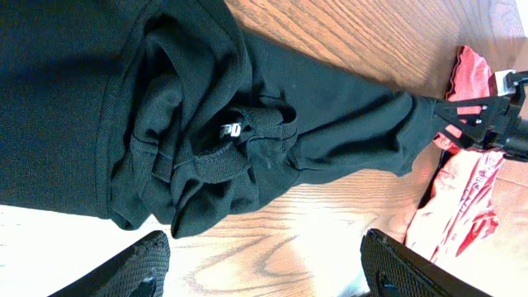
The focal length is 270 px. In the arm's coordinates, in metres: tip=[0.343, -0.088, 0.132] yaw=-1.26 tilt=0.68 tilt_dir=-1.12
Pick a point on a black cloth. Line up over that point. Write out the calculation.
Black cloth: at (130, 73)
Where the gripper would land: (162, 155)
Offset right in the picture: about -0.004 m
Offset up in the picture: about 0.049 m
Picture right, in the arm's axes = (cos(yaw), sin(yaw)) = (cos(-1.26), sin(-1.26)) = (0.306, -0.952)
Picture up, in the arm's axes = (-sin(yaw), cos(yaw)) = (0.952, 0.306)
Move = offset right * picture right + offset up * picture up = -0.004 * (0.306, -0.952) + 0.049 * (0.952, 0.306) = (0.045, 0.019) m
New position = tip + move = (0.343, -0.088) + (0.045, 0.019) = (0.388, -0.069) m
Distance to move = sqrt(0.045^2 + 0.019^2) = 0.049 m
Already lined up (within 0.02 m)? 0.049 >= 0.02, so no
